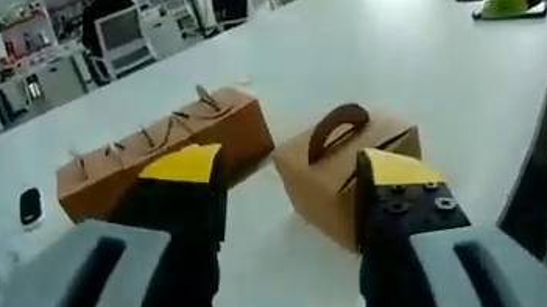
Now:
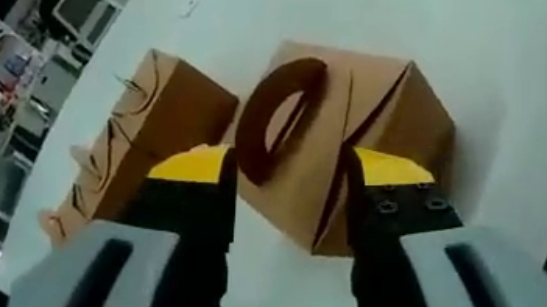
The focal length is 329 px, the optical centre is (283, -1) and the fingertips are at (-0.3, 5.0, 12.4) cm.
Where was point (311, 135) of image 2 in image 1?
[350, 149]
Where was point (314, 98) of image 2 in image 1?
[357, 131]
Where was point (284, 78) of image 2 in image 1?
[343, 114]
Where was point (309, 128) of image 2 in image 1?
[350, 145]
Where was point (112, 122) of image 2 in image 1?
[173, 118]
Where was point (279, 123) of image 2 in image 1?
[332, 137]
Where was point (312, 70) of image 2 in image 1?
[361, 116]
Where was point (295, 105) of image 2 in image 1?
[345, 130]
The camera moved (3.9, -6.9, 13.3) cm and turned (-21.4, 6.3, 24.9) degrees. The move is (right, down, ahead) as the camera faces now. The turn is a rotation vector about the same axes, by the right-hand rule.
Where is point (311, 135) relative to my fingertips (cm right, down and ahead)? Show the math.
Match in image 1: (350, 149)
Lens distortion: large, but it has little effect on this depth
With the camera's turn undone = (350, 149) rotated by (21.4, -6.3, -24.9) degrees = (336, -11)
Disparity in y = -11 - 135 = -146 px
Pixels from centre = -11 - (-1) = -10 px
Depth = (focal length × move down - pixels from centre × move ahead) / disparity = (329 × (-6.9) - (-10) × 13.3) / (-146) = (-2270.1 - (-133)) / (-146) = -2137.1 / (-146) = 14.6 cm
Right of the camera ≈ 1.3 cm
Down from the camera ≈ 6.5 cm
Offset = (right, down, depth) - fingertips = (1.3, 6.5, 14.6) - (-0.3, 5.0, 12.4) = (1.6, 1.5, 2.2) cm
Between the fingers? no
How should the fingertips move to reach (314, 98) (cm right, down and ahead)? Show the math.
Match in image 1: (357, 131)
Lens distortion: large, but it has little effect on this depth
With the camera's turn undone = (357, 131) rotated by (21.4, -6.3, -24.9) degrees = (337, -28)
Disparity in y = -28 - 98 = -126 px
Pixels from centre = -28 - (-1) = -27 px
Depth = (focal length × move down - pixels from centre × move ahead) / disparity = (329 × (-6.9) - (-27) × 13.3) / (-126) = (-2270.1 - (-359.1)) / (-126) = -1911 / (-126) = 15.2 cm
Right of the camera ≈ 1.5 cm
Down from the camera ≈ 4.8 cm
Offset = (right, down, depth) - fingertips = (1.5, 4.8, 15.2) - (-0.3, 5.0, 12.4) = (1.8, -0.2, 2.8) cm
Between the fingers? no
